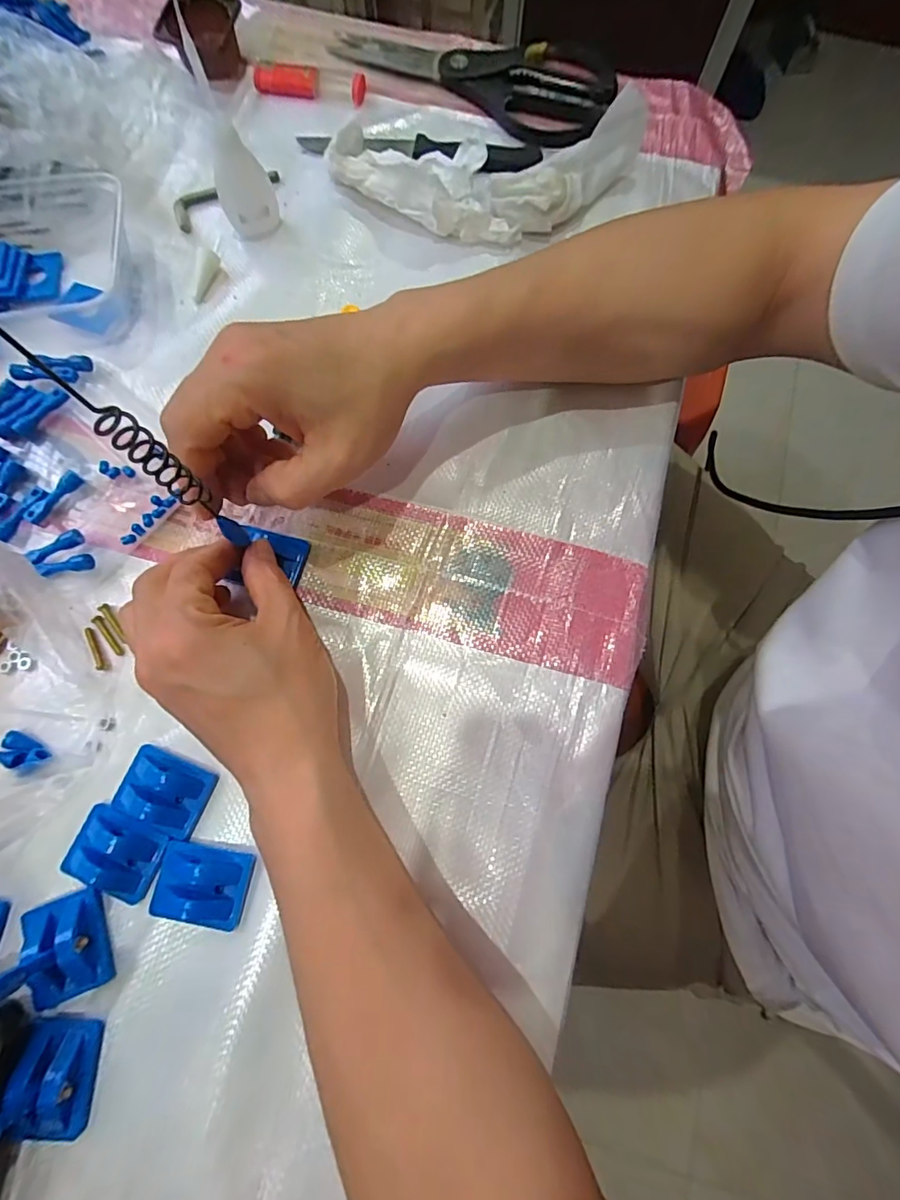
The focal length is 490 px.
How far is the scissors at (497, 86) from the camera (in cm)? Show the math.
Edge pixels: (331, 53), (618, 87)
Real size across the line of sight ≈ 22.0 cm
Size in the image = √((618 - 331)² + (87 - 53)²) = 289 px
Depth = focal length · real size / size in the image = 490 · 22.0 / 289 = 37.3 cm
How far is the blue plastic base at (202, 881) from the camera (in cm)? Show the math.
Edge pixels: (157, 874), (248, 894)
Real size across the line of sight ≈ 4.6 cm
Size in the image = √((248 - 157)² + (894 - 874)²) = 93 px
Depth = focal length · real size / size in the image = 490 · 4.6 / 93 = 24.2 cm
